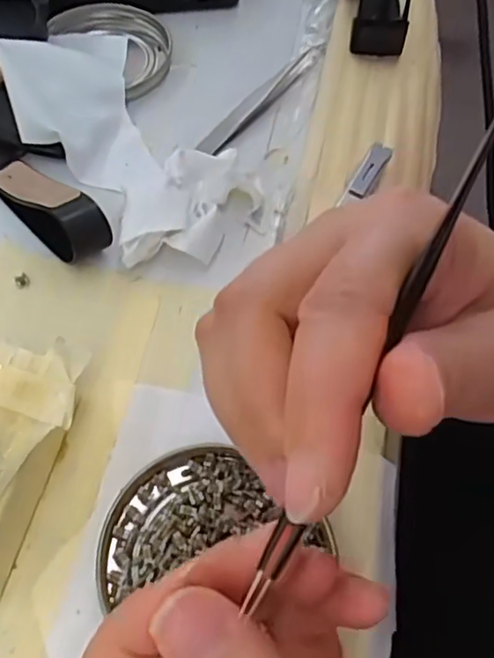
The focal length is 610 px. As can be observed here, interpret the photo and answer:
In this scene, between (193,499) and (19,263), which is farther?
(19,263)

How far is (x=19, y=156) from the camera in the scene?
0.299 metres

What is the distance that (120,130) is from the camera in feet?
1.020

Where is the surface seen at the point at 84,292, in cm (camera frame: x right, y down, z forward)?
(-7.3, -1.7, 27.1)

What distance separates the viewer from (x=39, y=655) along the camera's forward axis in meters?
0.200

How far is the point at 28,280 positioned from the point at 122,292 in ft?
0.142

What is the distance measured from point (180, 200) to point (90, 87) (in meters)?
0.095

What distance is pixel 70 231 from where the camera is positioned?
25.6 centimetres

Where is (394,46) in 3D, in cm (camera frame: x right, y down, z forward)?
(8.2, -16.0, 34.7)

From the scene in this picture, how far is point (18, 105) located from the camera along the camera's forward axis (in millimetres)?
292

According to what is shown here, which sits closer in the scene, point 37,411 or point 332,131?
point 37,411

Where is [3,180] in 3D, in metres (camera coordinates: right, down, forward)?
(-0.120, -0.073, 0.290)

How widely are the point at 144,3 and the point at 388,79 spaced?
0.507ft

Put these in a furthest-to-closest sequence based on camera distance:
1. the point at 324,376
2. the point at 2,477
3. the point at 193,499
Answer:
the point at 193,499 → the point at 2,477 → the point at 324,376

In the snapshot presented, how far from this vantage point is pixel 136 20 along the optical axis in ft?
1.187

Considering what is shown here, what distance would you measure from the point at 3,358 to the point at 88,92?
0.550 ft

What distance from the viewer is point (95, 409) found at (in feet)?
0.796

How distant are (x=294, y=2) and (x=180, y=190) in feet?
0.691

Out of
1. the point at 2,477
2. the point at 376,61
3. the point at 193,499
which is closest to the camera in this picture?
the point at 2,477

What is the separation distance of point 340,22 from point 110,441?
274mm

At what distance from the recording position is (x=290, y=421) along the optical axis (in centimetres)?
12.5

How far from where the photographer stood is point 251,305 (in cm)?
14.5

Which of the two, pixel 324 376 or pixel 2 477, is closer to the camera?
pixel 324 376
